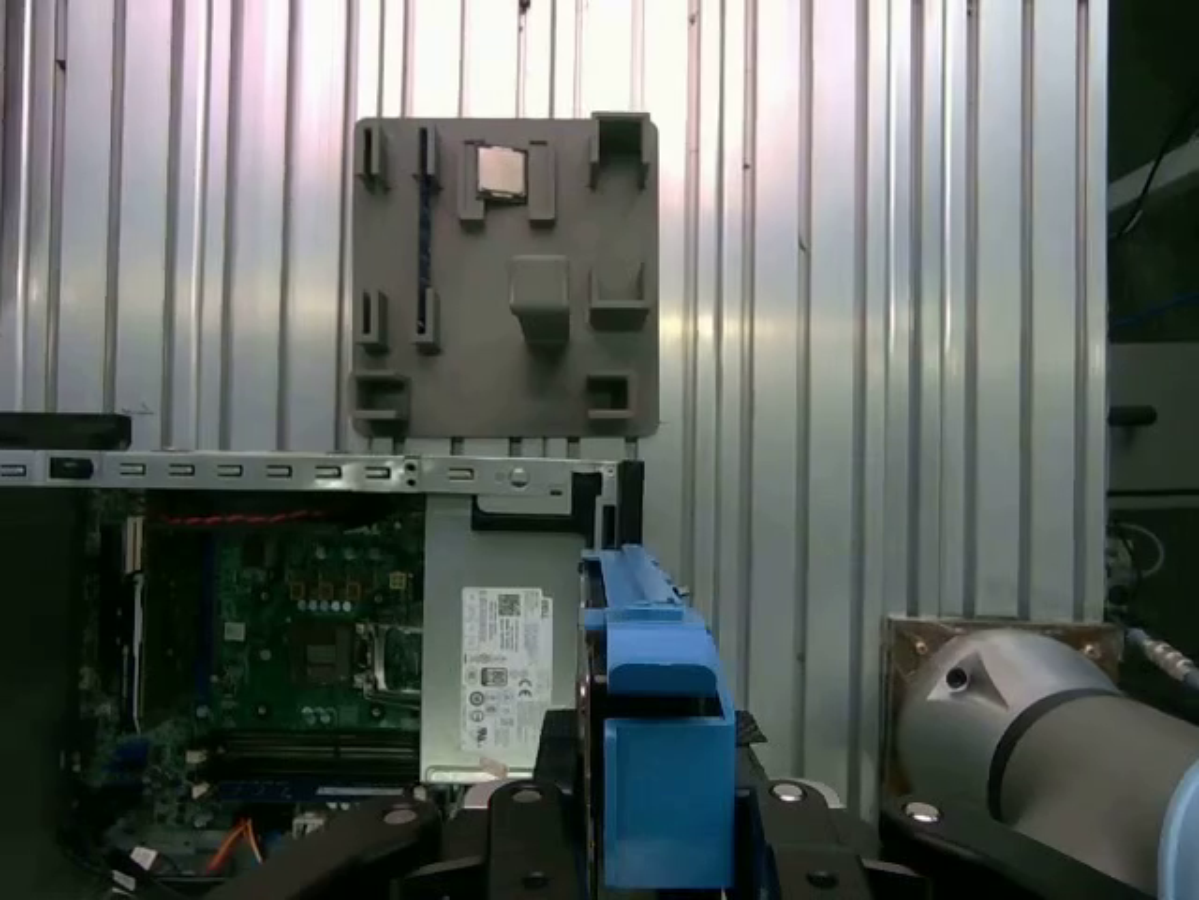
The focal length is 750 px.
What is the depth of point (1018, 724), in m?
0.419
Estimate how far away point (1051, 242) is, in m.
0.525
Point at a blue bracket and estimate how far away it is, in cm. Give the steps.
Location: (667, 764)
Endpoints: (605, 723), (734, 712)
Span in pixels = √((734 − 605)² + (723 − 712)²) = 129 px
Physical span ≈ 2.1 cm
Distance = focal length × physical span ÷ span in pixels = 750 × 2.1 ÷ 129 = 12.2 cm
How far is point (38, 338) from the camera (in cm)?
50.6
